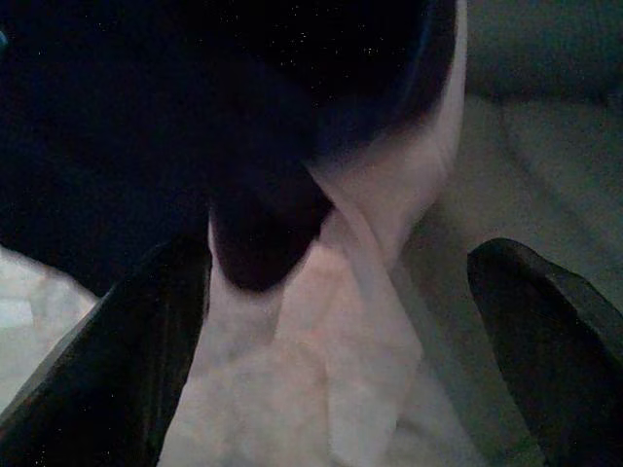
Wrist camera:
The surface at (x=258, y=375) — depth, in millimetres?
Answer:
784mm
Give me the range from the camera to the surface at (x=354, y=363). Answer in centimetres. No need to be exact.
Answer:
81cm
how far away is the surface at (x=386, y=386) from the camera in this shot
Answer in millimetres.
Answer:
780mm
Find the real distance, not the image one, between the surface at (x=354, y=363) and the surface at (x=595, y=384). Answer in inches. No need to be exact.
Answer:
31in
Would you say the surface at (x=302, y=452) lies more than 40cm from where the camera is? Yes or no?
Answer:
yes
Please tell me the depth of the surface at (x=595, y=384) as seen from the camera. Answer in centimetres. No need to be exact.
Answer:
6cm
